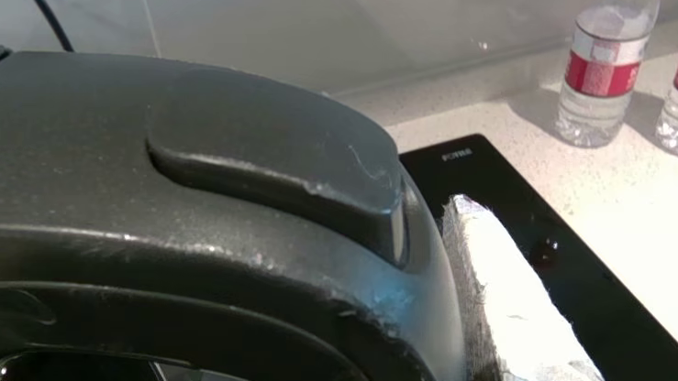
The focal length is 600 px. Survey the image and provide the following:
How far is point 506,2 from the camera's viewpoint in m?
0.643

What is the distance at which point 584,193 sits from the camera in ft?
1.867

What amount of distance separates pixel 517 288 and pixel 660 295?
17.26 inches

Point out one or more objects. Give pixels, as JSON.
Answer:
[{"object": "electric kettle", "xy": [46, 187]}]

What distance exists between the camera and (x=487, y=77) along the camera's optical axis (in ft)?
2.243

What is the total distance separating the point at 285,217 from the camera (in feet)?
0.227

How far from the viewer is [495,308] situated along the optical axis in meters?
0.095

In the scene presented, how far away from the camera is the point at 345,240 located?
0.237 feet

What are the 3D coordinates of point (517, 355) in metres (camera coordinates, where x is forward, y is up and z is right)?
(0.087, -0.025, 0.026)

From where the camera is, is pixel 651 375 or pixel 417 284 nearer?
pixel 417 284

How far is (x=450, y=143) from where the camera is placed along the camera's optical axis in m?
0.625

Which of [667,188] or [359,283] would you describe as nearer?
[359,283]

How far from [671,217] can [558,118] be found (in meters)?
0.143

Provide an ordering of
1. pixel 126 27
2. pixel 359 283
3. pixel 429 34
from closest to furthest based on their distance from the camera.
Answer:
pixel 359 283 < pixel 126 27 < pixel 429 34

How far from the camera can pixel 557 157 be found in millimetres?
612

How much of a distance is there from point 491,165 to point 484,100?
0.117m

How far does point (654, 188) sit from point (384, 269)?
0.581 m

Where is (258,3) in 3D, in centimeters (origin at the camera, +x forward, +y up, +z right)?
(54.4, 16.4, -7.2)
